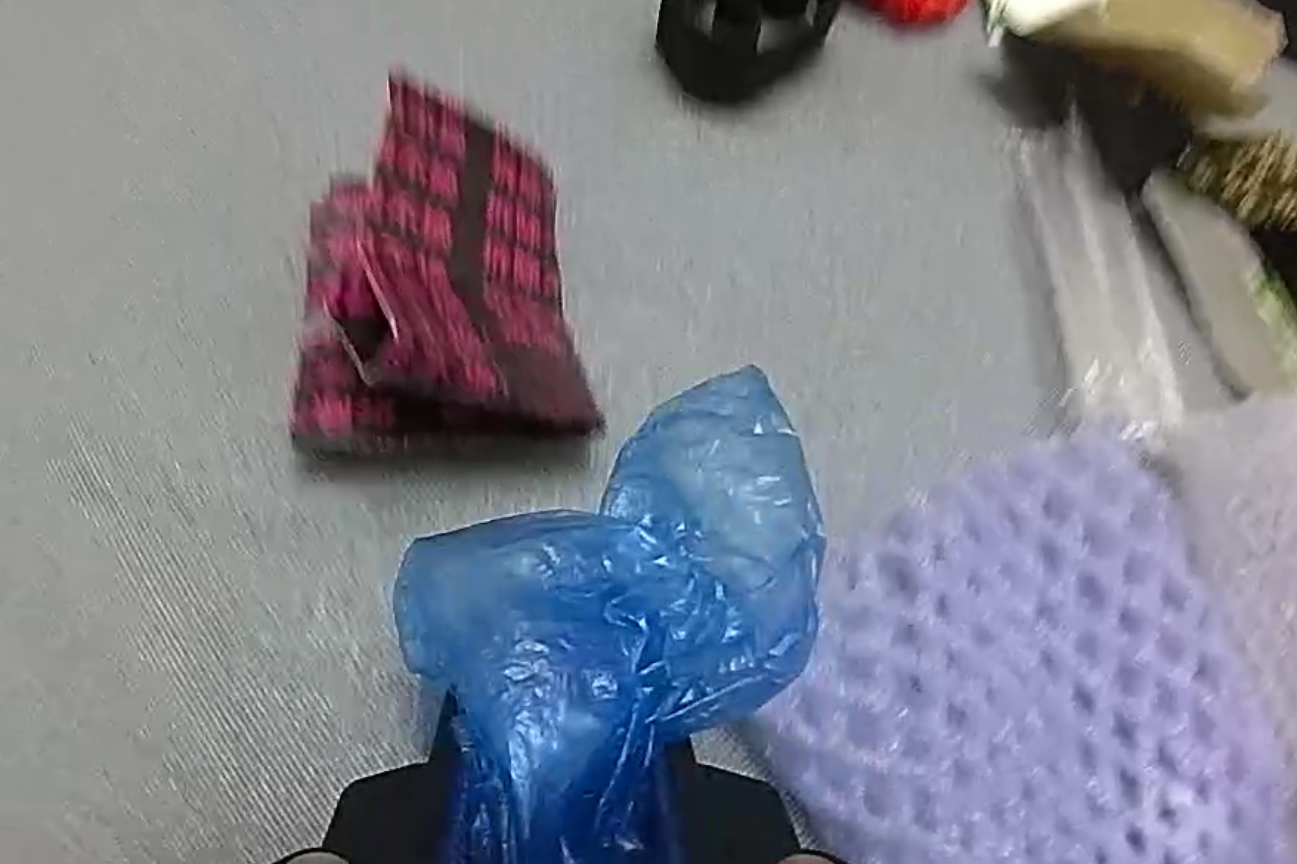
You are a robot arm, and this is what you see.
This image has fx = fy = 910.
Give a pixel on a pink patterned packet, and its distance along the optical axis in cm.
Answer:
<432, 284>, 15.8cm
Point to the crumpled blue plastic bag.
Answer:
<624, 607>
